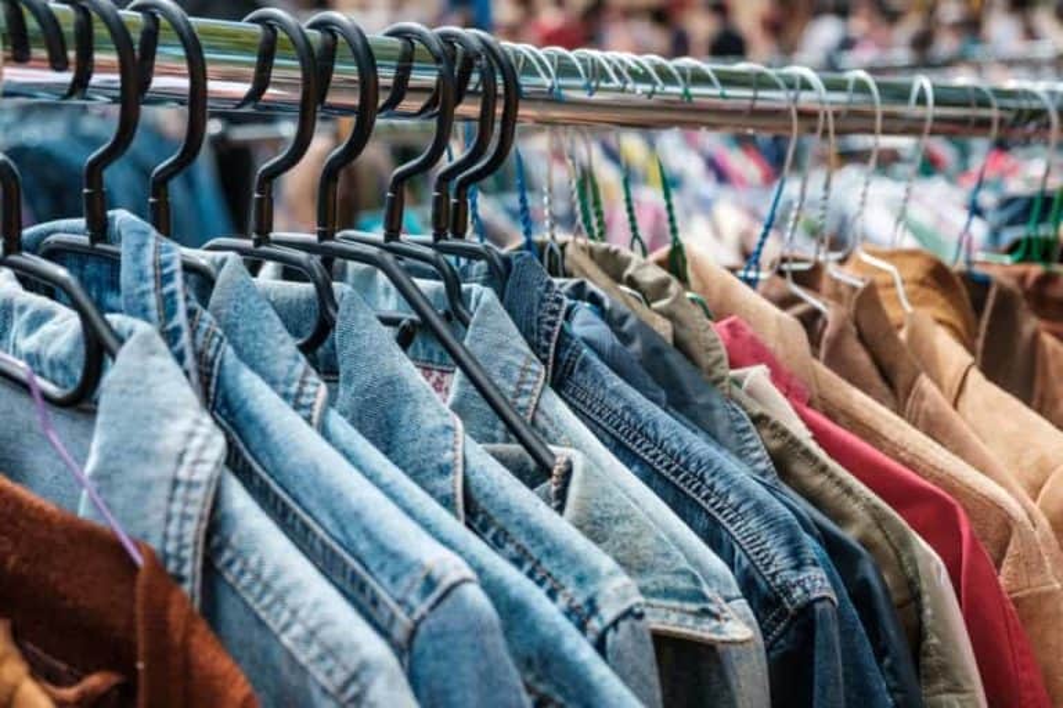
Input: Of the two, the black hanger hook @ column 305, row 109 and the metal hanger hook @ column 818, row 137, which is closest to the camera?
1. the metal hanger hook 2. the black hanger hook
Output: 2
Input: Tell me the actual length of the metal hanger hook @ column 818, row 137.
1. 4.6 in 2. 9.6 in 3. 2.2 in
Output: 1
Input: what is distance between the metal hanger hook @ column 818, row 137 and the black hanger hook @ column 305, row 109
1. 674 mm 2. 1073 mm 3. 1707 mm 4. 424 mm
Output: 4
